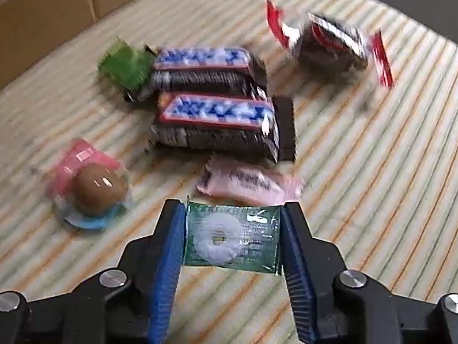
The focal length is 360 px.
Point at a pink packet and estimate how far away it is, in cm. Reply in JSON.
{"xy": [248, 187], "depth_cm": 17.0}
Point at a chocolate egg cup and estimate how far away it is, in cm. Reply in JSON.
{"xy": [98, 192], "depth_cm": 15.7}
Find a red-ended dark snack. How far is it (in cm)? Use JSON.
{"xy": [332, 42], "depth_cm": 19.9}
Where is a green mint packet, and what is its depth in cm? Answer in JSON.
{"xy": [231, 239], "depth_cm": 11.3}
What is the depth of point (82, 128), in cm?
19.7
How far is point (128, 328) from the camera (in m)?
0.064
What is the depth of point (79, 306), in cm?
6.3
